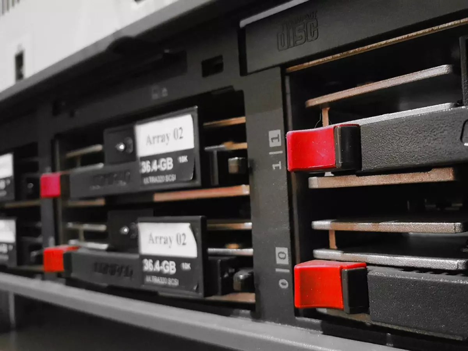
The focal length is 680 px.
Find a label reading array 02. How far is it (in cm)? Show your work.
Pixel: (172, 253)
Endpoints: (162, 218), (183, 293)
Size in the image = √((183 − 162)² + (293 − 218)²) = 78 px
Actual size ≈ 2.2 cm
Depth = focal length × actual size / size in the image = 680 × 2.2 / 78 = 19.2 cm
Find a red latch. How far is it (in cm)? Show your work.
Pixel: (324, 148)
Endpoints: (288, 152), (360, 144)
Size in the image = √((360 − 288)² + (152 − 144)²) = 72 px
Actual size ≈ 1.7 cm
Depth = focal length × actual size / size in the image = 680 × 1.7 / 72 = 16.1 cm
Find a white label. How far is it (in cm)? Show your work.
Pixel: (164, 135)
Endpoints: (136, 142), (192, 129)
Size in the image = √((192 − 136)² + (142 − 129)²) = 57 px
Actual size ≈ 1.6 cm
Depth = focal length × actual size / size in the image = 680 × 1.6 / 57 = 19.1 cm
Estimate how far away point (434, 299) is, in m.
0.144
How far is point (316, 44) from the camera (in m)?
0.165
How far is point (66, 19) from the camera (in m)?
0.218
